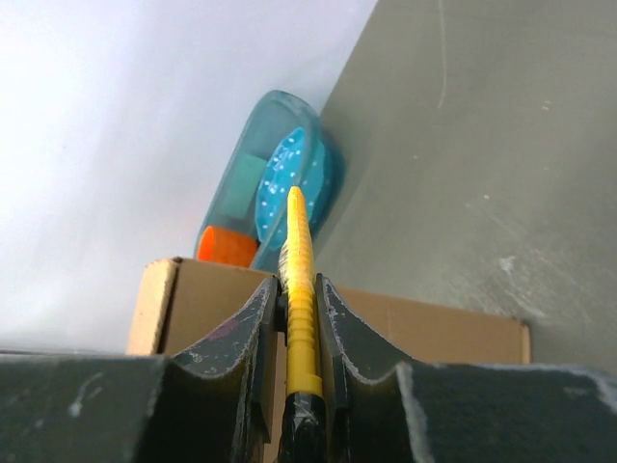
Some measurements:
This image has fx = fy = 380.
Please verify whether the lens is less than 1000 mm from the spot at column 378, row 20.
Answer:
yes
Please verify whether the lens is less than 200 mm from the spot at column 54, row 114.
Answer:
no
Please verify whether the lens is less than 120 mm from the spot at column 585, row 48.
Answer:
no
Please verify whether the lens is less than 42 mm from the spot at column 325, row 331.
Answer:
no
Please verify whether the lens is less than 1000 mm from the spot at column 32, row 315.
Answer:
yes
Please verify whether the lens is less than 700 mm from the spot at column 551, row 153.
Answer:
yes
